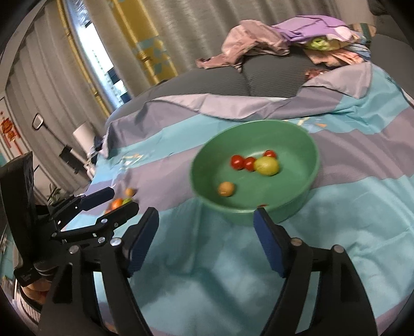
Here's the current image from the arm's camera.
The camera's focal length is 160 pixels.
Does a 2 inches opening suffice to grasp the yellow-green fruit at <267, 166> across its width?
=> Yes.
Next, the distance between the yellow-green fruit at <267, 166> and the small brown fruit at <226, 188>. [inches] A rough figure will do.
=> 3 inches.
